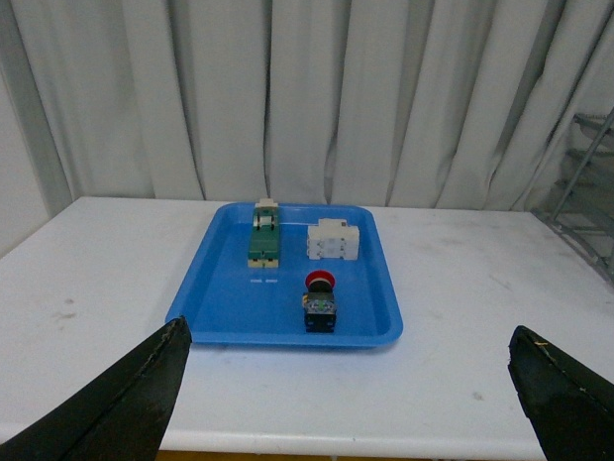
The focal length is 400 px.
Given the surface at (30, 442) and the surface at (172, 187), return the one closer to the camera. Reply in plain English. The surface at (30, 442) and the surface at (172, 187) differ in depth, and the closer of them is the surface at (30, 442).
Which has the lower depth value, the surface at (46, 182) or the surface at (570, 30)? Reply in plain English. Of the two, the surface at (46, 182) and the surface at (570, 30), the one nearest the camera is the surface at (570, 30).
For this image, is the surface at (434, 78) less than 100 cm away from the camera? Yes
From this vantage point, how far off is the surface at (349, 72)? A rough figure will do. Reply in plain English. From the viewpoint of this photo, the surface at (349, 72) is 62 cm away.
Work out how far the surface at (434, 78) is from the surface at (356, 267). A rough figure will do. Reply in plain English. Taking depth into account, the surface at (434, 78) and the surface at (356, 267) are 32 cm apart.
